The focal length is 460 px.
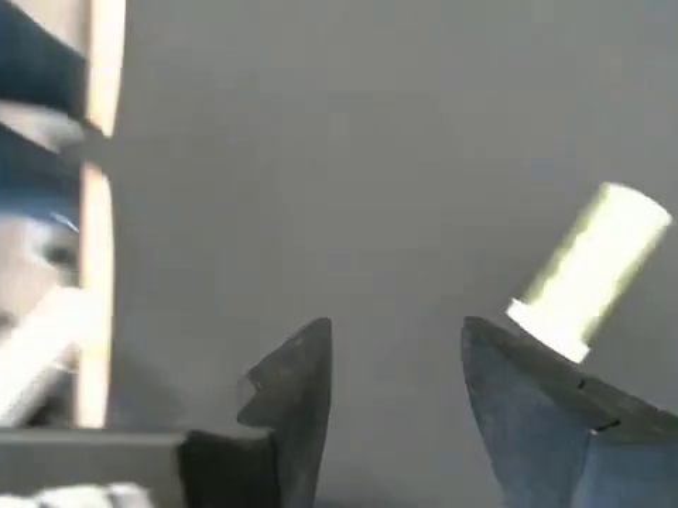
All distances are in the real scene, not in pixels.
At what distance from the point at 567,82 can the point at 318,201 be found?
0.412 feet

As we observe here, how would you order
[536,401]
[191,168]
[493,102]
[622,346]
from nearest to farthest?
[536,401]
[622,346]
[493,102]
[191,168]

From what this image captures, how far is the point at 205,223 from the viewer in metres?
0.269

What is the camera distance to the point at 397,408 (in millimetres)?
217

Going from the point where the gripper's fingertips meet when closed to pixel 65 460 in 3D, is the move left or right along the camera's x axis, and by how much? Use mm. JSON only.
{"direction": "left", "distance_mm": 35}

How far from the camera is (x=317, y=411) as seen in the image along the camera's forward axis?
0.270 feet

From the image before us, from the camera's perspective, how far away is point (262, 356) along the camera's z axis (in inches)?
9.86

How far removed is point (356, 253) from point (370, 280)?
0.015m

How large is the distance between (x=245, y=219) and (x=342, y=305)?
0.247ft

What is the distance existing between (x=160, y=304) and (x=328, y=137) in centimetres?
14.6

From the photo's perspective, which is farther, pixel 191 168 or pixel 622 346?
pixel 191 168

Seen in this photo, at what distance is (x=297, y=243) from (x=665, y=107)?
173 mm

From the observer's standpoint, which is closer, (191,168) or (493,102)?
(493,102)

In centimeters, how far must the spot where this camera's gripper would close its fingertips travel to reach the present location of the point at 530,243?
11.2

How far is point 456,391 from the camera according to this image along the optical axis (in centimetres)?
20.6

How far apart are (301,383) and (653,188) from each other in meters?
0.172

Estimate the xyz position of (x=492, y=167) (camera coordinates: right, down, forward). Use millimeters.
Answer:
(68, -39, 201)

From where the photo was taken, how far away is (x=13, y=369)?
270 mm

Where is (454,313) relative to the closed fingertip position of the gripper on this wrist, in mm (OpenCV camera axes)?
(39, 8, 98)

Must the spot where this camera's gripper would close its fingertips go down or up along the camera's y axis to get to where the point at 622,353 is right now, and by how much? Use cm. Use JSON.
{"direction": "down", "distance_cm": 2.1}

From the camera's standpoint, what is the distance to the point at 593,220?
0.183 meters

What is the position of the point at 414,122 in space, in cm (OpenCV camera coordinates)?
(3.6, -6.3, 21.7)

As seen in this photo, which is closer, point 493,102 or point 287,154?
point 493,102

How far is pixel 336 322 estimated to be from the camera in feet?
0.761

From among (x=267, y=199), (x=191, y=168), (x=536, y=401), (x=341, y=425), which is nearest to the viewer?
(x=536, y=401)

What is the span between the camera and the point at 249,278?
25.5 cm

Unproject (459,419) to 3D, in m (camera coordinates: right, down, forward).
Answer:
(0.055, 0.075, 0.205)
